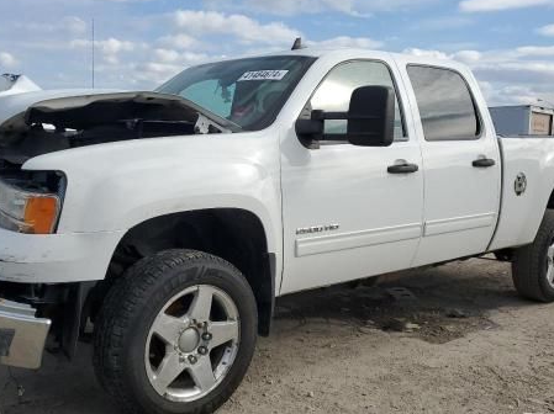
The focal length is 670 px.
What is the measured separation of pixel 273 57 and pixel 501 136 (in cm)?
212

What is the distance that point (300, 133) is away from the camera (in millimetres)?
3669

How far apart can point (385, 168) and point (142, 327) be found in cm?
188

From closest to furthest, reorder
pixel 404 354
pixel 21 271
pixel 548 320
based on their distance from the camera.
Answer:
pixel 21 271 → pixel 404 354 → pixel 548 320

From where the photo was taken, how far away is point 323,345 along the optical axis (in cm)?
455

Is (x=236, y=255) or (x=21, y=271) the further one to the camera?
(x=236, y=255)

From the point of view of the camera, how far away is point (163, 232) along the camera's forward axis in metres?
3.49

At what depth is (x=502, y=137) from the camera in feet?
17.3

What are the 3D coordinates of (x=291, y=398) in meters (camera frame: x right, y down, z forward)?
(0.08, 1.05, 3.62)

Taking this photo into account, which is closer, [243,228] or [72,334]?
[72,334]

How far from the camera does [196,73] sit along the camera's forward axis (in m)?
4.78

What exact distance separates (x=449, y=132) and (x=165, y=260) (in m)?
2.50

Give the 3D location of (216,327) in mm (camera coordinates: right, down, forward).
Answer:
(-300, 596, 3267)

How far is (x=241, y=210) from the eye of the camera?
341cm

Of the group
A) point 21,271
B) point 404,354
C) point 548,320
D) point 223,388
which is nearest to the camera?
point 21,271

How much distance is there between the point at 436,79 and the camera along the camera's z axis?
4832 millimetres

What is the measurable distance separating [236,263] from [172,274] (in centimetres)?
70

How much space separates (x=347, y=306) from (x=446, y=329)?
2.95 ft

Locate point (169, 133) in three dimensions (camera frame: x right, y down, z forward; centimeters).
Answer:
(-62, -42, 382)

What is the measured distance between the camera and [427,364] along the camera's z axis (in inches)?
166

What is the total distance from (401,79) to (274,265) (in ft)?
5.59

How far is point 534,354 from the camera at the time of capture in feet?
14.8

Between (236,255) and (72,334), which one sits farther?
(236,255)
